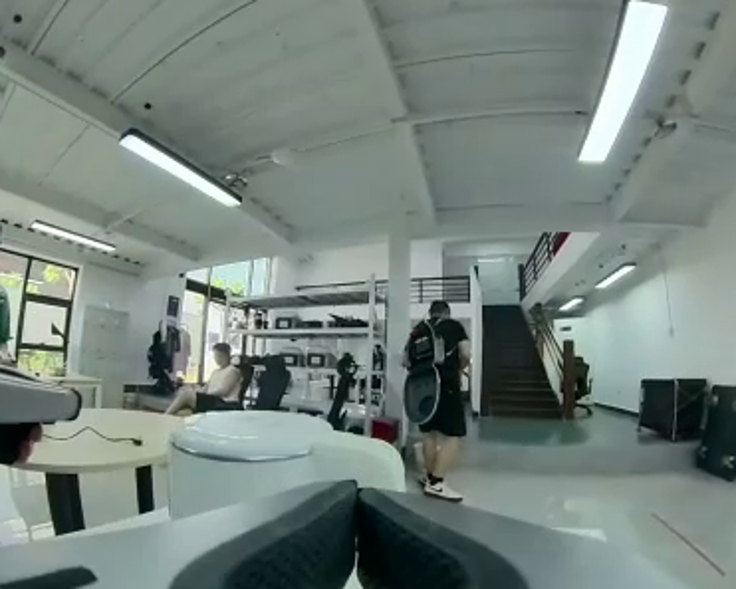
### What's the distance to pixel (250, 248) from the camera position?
Depth: 157.9 in.

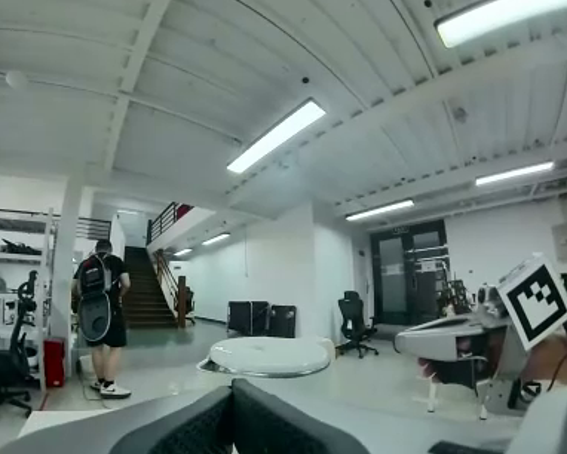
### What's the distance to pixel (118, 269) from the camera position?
Depth: 69.8 in.

